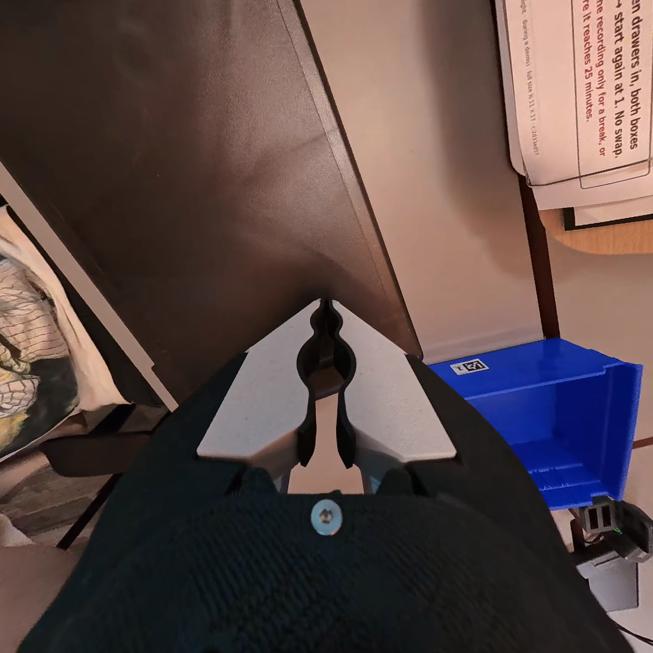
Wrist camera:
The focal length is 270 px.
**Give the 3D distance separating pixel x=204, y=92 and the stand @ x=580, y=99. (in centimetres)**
23.6cm

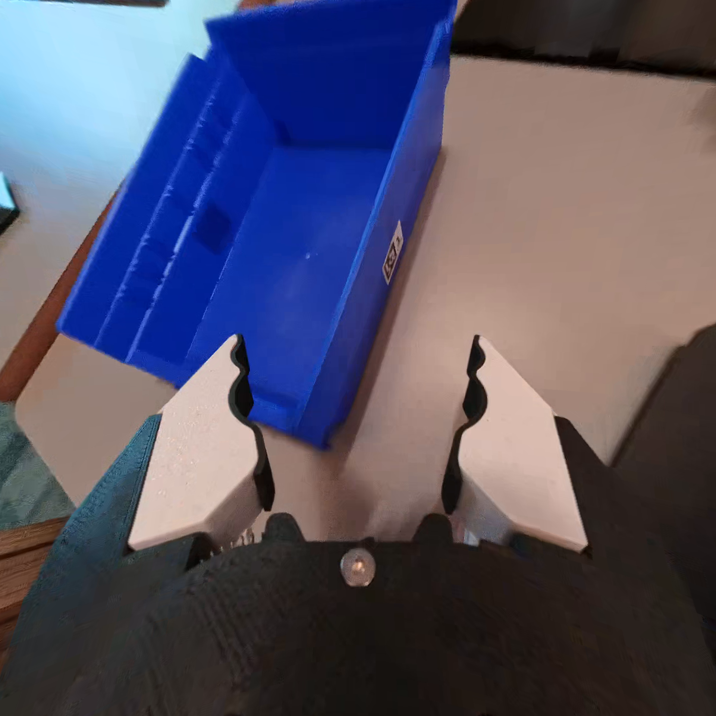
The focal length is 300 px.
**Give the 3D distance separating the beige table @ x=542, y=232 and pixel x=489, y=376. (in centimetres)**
19.2cm

